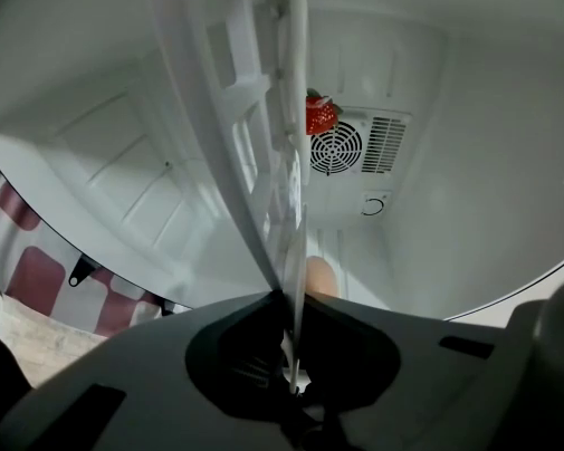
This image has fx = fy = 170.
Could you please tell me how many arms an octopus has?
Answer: An octopus has eight arms.
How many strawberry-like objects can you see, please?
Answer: Just one.
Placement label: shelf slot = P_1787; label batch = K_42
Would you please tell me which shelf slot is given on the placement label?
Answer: The shelf slot given on the label is P_1787.
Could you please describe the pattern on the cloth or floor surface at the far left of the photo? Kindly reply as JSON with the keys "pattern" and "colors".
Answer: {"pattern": "checked", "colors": ["dark red", "pinkish red", "white"]}
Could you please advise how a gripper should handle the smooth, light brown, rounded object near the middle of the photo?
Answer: Please grip it gently and evenly, as it looks like an egg and could crack if squeezed.
In terms of distance from the camera, by what margin does point (405, 251) exceed point (363, 122) in cm?
Answer: 6.3
